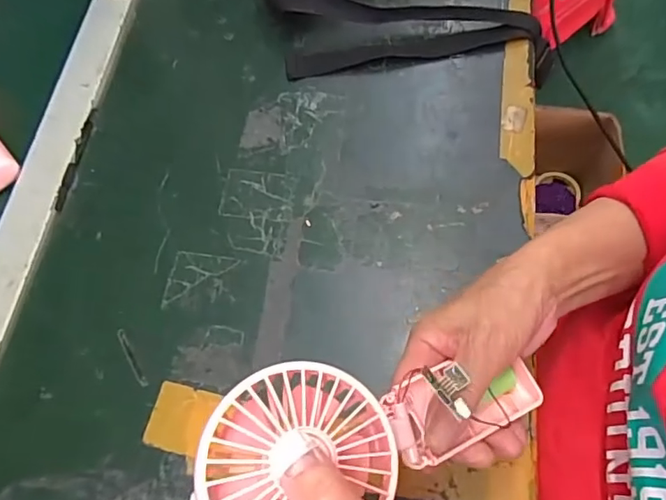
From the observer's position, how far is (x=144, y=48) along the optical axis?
53.5 centimetres

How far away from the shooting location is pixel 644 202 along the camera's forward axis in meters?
0.328

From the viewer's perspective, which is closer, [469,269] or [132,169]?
[469,269]

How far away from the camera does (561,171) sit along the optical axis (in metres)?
1.023

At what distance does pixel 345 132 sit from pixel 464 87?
11.6 cm

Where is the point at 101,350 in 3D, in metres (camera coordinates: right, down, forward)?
(-0.175, 0.077, 0.415)

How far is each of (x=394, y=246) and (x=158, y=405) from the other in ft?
0.696

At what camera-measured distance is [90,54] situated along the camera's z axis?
1.741ft

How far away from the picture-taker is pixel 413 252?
414 mm

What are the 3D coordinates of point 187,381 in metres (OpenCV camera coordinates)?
(-0.107, 0.098, 0.398)

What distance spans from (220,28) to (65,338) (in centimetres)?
32.3

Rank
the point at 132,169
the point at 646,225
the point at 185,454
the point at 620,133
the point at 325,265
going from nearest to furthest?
the point at 646,225 → the point at 185,454 → the point at 325,265 → the point at 132,169 → the point at 620,133

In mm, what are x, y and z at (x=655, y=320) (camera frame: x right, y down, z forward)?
(165, 36, 256)

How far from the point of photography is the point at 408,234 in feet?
1.382

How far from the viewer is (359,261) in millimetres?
418

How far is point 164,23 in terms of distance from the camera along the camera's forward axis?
1.799 feet

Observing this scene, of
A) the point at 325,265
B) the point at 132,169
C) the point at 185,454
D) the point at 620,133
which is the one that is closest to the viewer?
the point at 185,454

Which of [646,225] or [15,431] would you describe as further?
[15,431]

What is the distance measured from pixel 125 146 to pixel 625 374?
0.441 m

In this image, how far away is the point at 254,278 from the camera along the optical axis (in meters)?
0.424

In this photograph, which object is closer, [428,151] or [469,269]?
[469,269]

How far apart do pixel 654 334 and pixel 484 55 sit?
0.321 metres

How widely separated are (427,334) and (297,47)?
34.0 cm
